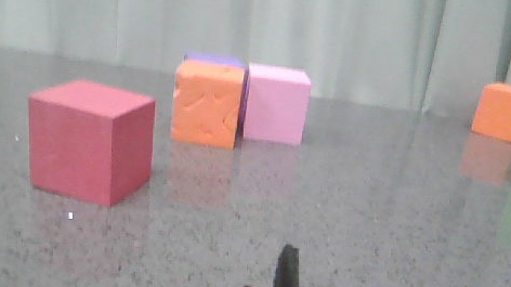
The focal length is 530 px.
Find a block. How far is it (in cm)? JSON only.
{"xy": [92, 129], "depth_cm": 33.6}
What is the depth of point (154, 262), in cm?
30.1
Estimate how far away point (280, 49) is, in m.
0.745
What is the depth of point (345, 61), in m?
0.751
